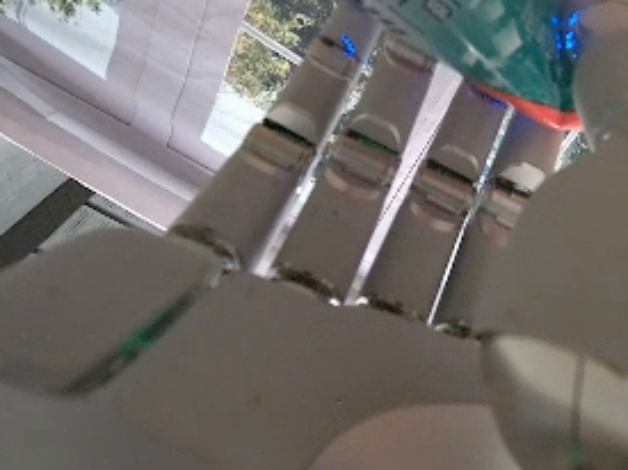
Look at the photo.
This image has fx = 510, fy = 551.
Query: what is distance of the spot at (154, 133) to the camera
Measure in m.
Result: 0.860 m
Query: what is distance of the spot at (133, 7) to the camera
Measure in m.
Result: 0.747 m
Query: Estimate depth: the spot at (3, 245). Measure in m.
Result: 1.566 m
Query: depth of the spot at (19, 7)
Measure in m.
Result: 0.816 m
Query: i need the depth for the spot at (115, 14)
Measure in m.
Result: 0.763 m
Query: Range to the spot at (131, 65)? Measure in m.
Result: 0.803 m
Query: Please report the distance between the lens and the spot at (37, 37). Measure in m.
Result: 0.834 m
